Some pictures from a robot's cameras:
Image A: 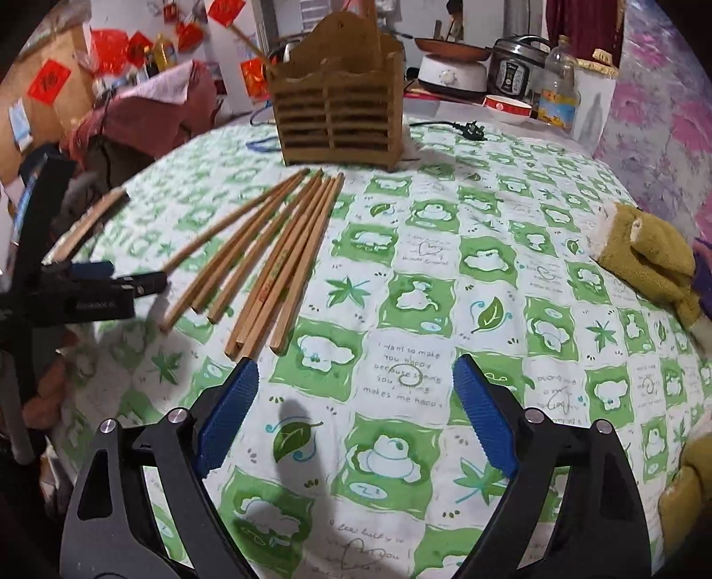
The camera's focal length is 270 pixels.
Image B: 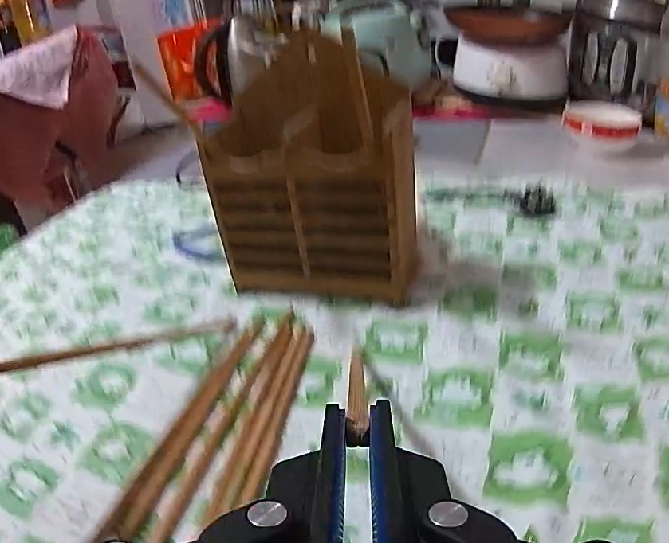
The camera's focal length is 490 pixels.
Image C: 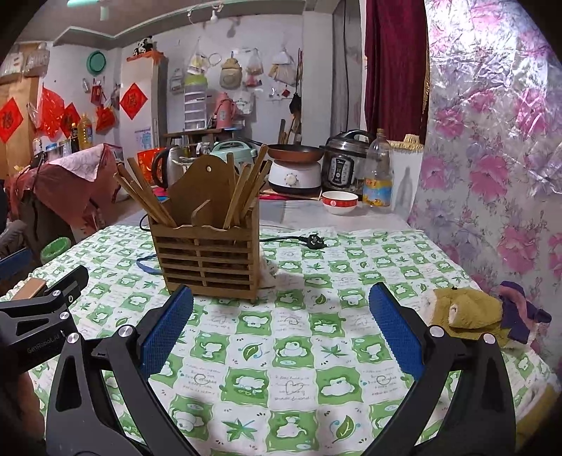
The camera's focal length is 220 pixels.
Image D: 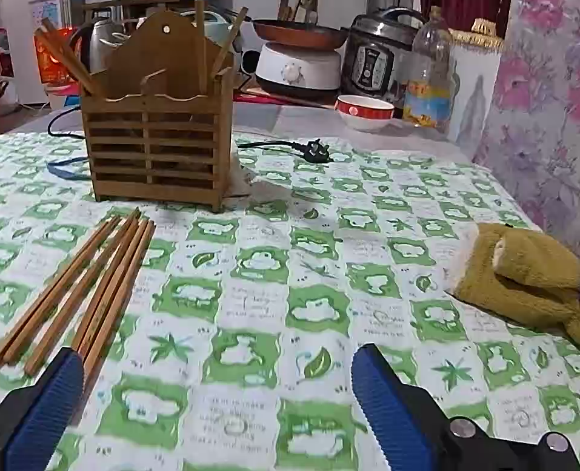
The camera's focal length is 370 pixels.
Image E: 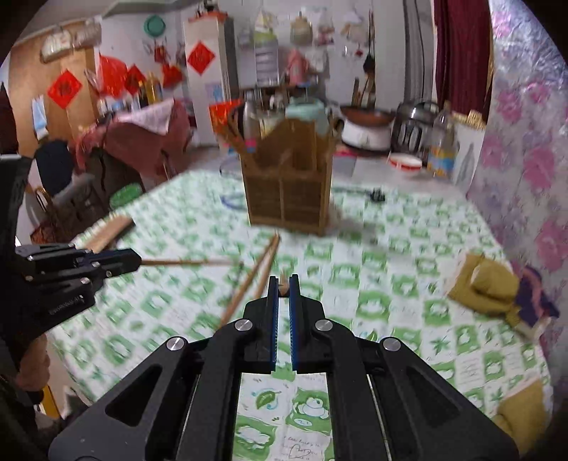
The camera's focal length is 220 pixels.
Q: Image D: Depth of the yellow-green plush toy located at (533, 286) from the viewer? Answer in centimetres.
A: 25.5 centimeters.
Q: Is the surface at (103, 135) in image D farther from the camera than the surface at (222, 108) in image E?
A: No.
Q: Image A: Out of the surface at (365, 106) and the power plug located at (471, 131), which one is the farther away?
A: The power plug located at (471, 131).
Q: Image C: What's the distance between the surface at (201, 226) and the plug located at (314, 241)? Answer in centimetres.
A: 25.9 centimeters.
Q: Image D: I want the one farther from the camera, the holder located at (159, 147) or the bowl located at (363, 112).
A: The bowl.
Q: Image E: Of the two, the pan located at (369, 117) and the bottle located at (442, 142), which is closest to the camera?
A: The bottle.
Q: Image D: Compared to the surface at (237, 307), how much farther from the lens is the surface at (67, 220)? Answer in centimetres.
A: 7.0 centimeters.
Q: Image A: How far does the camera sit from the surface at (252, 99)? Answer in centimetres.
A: 161.9 centimeters.
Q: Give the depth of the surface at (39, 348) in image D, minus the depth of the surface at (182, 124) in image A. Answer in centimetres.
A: -118.3 centimeters.
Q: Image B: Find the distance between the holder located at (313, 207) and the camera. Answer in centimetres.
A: 33.6 centimeters.
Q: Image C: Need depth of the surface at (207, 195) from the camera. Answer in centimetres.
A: 29.3 centimeters.
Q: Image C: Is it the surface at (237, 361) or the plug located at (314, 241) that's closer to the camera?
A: The surface at (237, 361).
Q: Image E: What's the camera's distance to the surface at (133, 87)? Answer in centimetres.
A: 176.1 centimeters.
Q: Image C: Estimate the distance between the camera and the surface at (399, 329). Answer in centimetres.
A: 7.2 centimeters.
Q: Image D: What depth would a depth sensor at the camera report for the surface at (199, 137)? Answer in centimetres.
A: 33.2 centimeters.
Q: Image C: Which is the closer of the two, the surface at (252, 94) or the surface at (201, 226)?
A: The surface at (201, 226).
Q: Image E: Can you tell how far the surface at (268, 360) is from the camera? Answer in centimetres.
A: 6.2 centimeters.
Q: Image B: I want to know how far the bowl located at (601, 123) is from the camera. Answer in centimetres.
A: 58.4 centimeters.
